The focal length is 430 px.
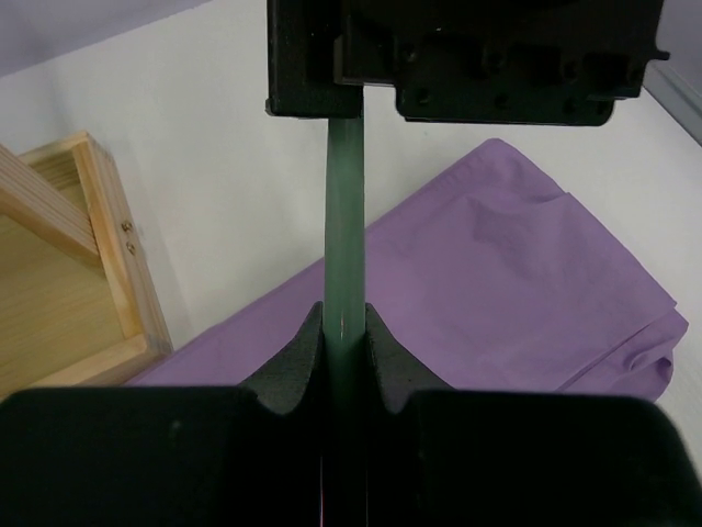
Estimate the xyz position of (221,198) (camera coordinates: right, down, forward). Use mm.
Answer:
(-132, -68, 434)

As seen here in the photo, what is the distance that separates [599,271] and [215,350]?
1.057 feet

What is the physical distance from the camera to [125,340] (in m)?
0.33

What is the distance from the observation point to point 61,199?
34.0 centimetres

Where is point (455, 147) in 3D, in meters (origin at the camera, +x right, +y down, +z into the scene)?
(0.107, -0.122, 0.442)

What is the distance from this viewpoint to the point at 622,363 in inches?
13.17

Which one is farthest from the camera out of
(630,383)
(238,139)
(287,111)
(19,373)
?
(238,139)

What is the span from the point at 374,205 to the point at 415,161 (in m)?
0.07

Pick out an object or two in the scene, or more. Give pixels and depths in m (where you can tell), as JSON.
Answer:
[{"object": "trousers", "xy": [516, 275], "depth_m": 0.364}, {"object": "hanger", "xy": [343, 220]}]

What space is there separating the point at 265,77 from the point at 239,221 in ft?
0.61

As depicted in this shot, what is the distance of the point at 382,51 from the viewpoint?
0.286 ft

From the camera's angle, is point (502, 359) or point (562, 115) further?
point (502, 359)

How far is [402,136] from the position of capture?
451 mm

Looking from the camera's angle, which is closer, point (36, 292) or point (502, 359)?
point (502, 359)

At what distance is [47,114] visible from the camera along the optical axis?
488 mm

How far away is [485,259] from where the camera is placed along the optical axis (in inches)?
14.51

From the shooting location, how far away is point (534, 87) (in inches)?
3.88

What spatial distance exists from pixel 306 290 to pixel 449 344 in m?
0.12
